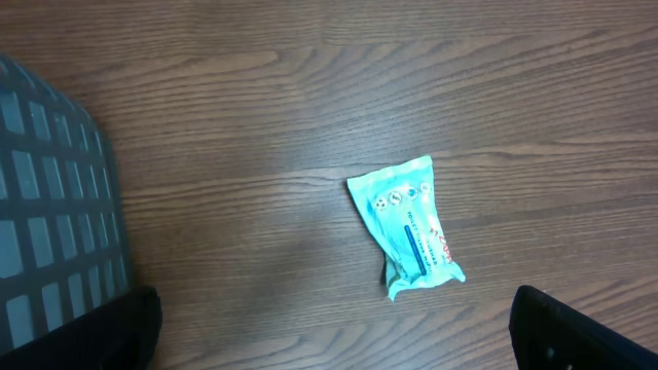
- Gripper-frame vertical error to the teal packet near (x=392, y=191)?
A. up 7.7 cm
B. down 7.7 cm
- B. down 7.7 cm
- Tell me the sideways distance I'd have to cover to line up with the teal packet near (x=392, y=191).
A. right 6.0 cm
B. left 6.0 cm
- A. right 6.0 cm
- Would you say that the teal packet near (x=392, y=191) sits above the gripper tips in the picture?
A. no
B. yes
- B. yes
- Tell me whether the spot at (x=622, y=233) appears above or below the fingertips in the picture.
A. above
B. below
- A. above
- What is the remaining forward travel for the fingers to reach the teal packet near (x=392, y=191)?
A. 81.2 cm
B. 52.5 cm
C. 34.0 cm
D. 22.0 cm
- D. 22.0 cm
